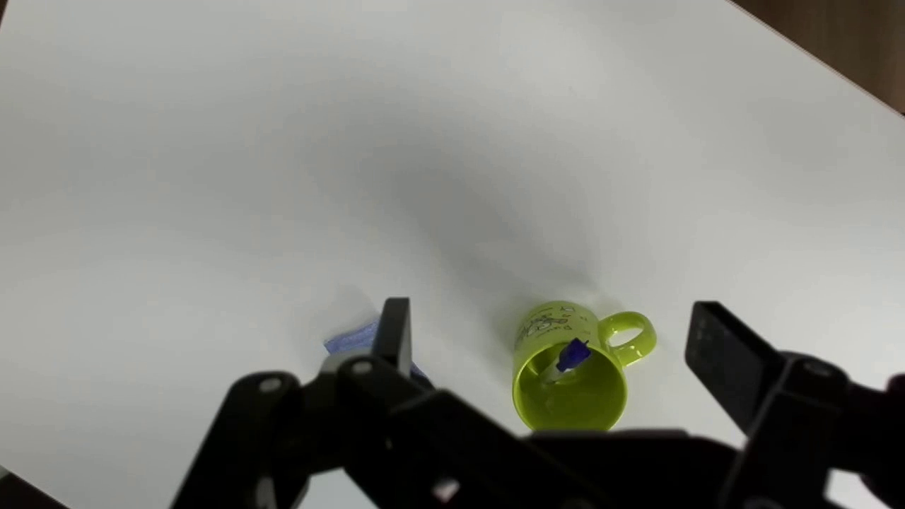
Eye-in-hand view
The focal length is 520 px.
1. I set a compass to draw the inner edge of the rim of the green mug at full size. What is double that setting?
3.2 in
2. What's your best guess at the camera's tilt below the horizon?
74 deg
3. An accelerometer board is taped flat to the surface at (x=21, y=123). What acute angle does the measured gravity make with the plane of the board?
90 deg
